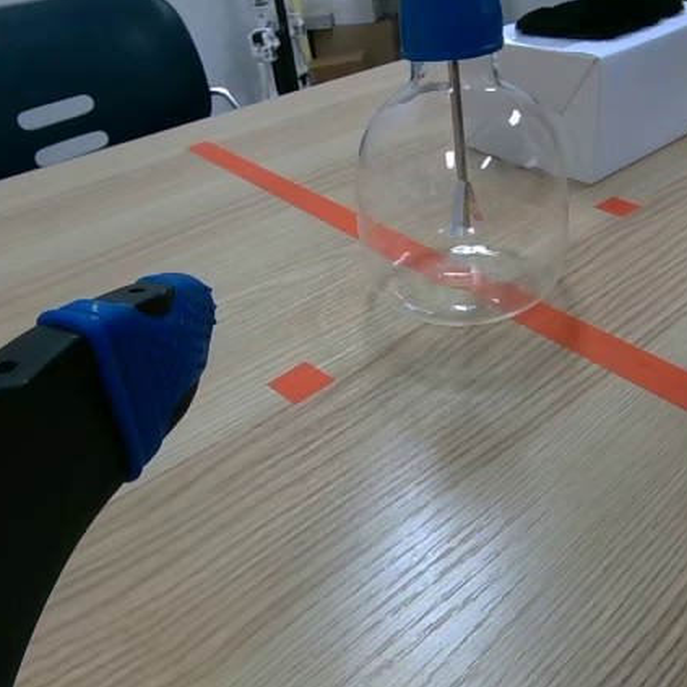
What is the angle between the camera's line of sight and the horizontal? 36 deg.
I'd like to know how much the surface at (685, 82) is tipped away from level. 90 deg.
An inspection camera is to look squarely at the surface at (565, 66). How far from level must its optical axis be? 0 deg.
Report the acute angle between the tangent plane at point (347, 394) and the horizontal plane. 0 deg.
